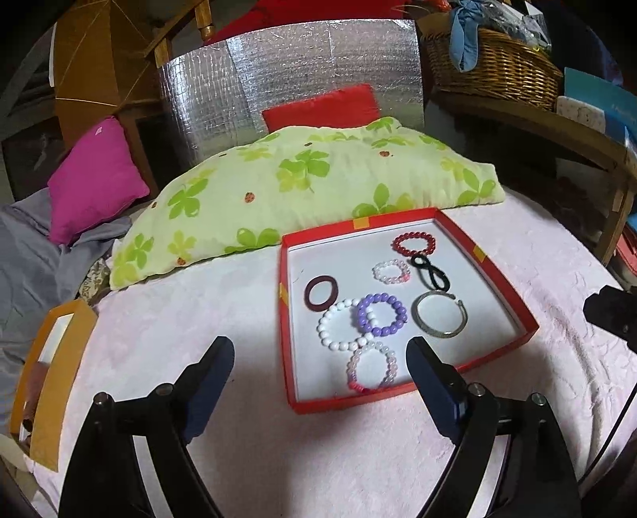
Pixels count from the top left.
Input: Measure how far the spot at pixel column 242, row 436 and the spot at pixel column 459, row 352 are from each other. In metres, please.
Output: 0.228m
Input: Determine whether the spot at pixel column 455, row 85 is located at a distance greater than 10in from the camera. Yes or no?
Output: Yes
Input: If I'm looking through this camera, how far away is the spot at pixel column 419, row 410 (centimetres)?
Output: 17.9cm
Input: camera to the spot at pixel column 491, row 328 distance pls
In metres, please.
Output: 0.218m
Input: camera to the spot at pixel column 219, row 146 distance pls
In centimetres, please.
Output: 83.0cm
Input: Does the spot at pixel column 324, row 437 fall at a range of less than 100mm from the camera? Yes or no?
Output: No
